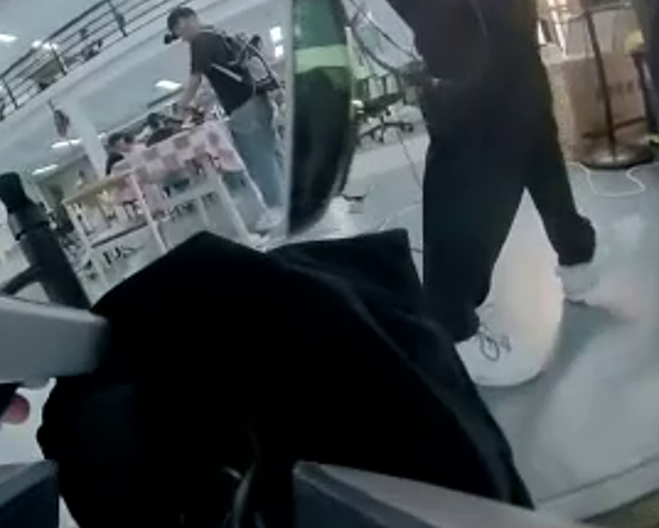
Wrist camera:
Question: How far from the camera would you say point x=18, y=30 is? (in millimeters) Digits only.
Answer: 4564

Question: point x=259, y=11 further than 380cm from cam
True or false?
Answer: True.

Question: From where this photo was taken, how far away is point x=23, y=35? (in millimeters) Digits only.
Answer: 4685

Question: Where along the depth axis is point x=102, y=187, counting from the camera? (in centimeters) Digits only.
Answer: 147.5

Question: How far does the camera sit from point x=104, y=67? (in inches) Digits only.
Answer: 191.3

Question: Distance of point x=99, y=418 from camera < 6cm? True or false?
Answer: False.

